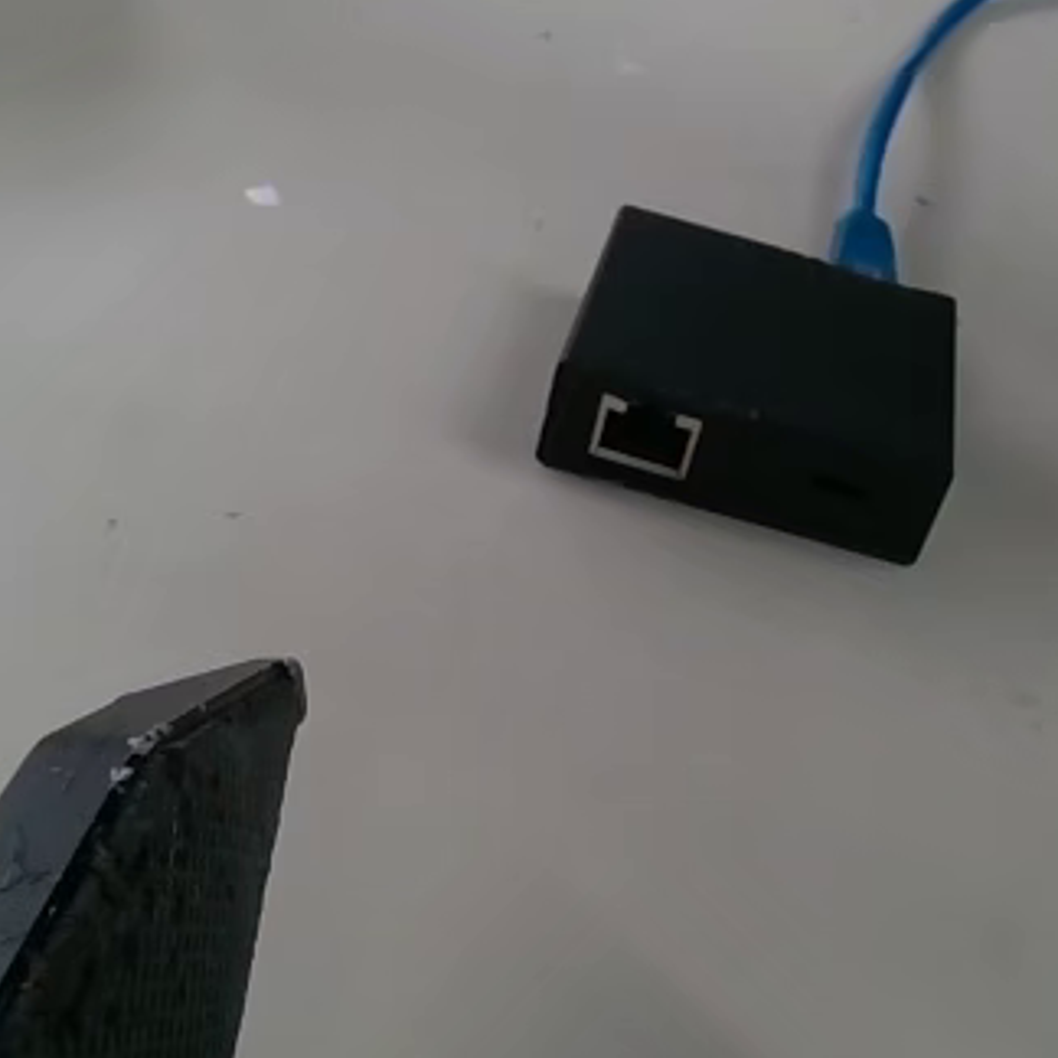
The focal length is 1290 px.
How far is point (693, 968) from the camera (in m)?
0.128
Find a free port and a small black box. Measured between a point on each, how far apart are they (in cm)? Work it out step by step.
Free port: pixel (641, 435), depth ≈ 17.5 cm
Small black box: pixel (749, 383), depth ≈ 17.4 cm
Difference in the image plane ≈ 1.6 cm
Depth difference = 17.5 - 17.4 = 0.1 cm
Straight-line distance = √(difference in the image plane² + depth difference²) = √(1.6² + 0.1²) = 1.6 cm
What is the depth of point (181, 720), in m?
0.078
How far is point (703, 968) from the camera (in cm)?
12.8
